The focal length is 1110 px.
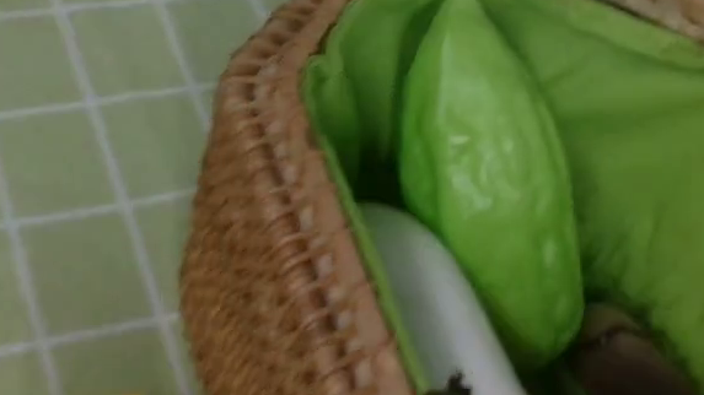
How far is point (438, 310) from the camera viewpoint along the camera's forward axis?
0.286 meters

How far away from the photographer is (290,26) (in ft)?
0.965

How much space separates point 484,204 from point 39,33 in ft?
0.757

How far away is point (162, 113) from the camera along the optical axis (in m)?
0.439

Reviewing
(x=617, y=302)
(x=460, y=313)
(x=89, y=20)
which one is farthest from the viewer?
(x=89, y=20)

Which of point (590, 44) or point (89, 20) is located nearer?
point (590, 44)

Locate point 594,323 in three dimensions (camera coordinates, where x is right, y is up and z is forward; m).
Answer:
(0.075, -0.039, 0.346)

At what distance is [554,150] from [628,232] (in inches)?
2.13

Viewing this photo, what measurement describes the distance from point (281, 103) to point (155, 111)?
0.179 meters

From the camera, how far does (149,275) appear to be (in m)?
0.395

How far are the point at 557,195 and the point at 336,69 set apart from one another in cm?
7.0

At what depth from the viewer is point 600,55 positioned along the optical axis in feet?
1.062

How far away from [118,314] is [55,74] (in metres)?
0.111

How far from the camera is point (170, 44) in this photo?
460mm

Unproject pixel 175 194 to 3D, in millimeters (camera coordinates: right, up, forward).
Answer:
(-67, 1, 417)

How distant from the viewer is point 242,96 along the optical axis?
274 millimetres

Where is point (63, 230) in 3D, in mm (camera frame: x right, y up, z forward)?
(-104, -12, 398)

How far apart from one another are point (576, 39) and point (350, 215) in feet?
0.327

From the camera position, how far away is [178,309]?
0.389 metres

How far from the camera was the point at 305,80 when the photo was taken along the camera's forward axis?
0.280 meters

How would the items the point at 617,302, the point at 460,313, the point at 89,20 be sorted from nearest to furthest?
the point at 460,313, the point at 617,302, the point at 89,20

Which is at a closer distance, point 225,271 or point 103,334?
point 225,271

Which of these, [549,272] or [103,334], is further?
[103,334]
